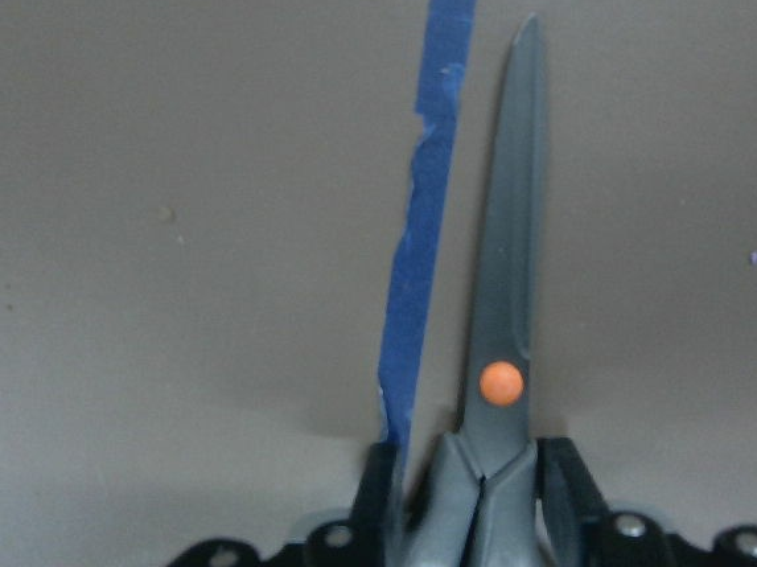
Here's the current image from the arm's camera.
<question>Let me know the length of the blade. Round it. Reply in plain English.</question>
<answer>I make the blade about 10 centimeters.</answer>
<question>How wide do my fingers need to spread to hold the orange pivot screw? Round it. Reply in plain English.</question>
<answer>roughly 1 centimeter</answer>
